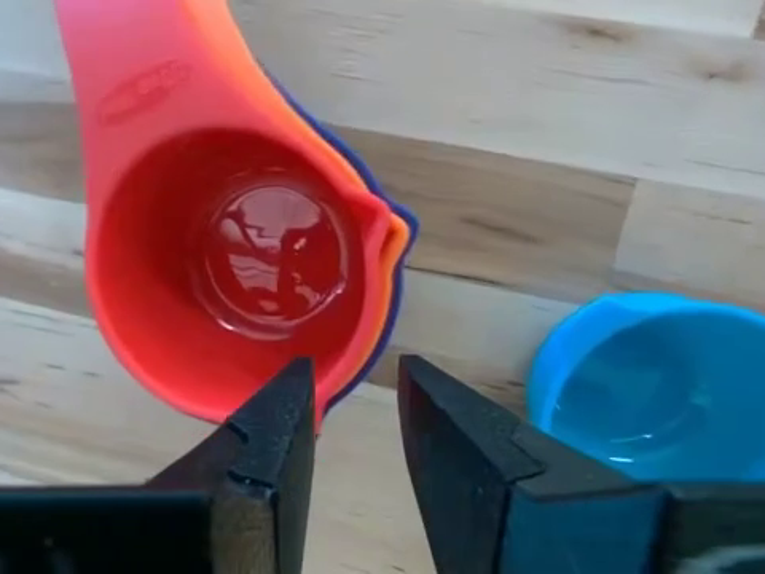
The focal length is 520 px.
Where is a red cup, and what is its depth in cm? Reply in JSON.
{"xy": [236, 230], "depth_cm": 17.4}
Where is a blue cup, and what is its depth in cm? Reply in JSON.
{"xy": [670, 385], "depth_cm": 17.1}
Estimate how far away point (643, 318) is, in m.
0.134
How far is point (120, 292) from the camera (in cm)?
14.1
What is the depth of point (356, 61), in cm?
17.1
